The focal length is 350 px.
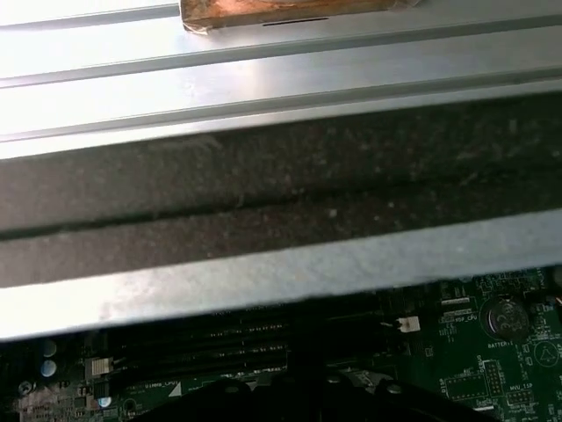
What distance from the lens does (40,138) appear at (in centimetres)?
22.0

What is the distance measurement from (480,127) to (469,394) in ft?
0.598

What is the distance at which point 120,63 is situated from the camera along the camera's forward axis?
228mm

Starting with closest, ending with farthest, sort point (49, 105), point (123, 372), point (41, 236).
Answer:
point (41, 236), point (123, 372), point (49, 105)

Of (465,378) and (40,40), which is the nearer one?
(465,378)

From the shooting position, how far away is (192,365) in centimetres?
17.2

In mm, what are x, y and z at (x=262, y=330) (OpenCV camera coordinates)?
(-9, 58, 175)

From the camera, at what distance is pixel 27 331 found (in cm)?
3.4

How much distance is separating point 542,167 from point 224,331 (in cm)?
16.2

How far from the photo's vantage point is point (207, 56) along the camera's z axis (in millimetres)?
229

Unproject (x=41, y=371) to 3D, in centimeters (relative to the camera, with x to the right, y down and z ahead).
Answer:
(-11.6, 7.5, 16.5)

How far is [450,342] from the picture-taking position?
176mm

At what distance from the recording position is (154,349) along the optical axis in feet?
0.566

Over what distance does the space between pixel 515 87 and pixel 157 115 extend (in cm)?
23.6

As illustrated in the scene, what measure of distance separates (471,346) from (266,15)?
0.232 metres

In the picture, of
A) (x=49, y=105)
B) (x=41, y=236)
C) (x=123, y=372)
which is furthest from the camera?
(x=49, y=105)

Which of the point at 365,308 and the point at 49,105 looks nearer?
the point at 365,308

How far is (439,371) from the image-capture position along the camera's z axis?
173mm

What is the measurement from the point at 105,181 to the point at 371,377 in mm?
172

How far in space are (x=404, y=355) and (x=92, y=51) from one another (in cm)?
26.6

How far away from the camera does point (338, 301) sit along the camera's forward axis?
178 mm

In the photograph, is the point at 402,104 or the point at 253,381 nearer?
the point at 253,381

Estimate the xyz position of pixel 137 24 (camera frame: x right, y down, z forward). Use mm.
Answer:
(-98, -130, 233)
